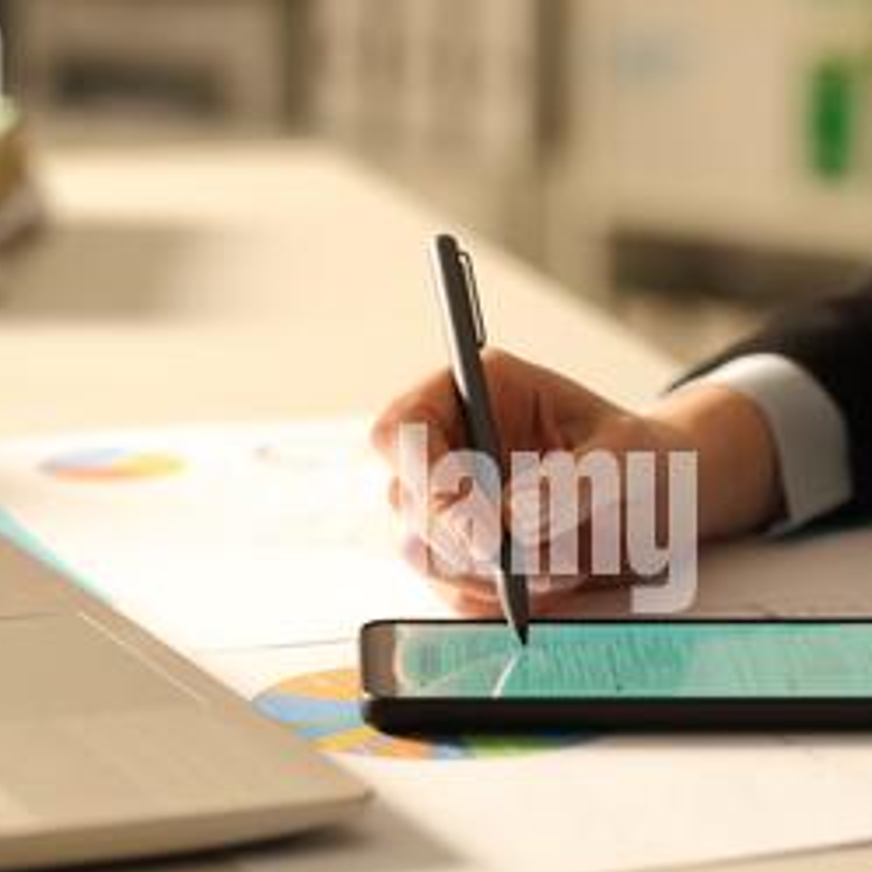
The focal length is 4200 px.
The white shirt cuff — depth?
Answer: approximately 1169 millimetres
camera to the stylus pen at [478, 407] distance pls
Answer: approximately 1031 millimetres
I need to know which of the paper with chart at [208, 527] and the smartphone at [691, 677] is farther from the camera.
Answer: the paper with chart
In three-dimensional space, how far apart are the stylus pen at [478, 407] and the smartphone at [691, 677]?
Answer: approximately 91 millimetres
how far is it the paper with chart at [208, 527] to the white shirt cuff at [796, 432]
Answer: approximately 166 millimetres
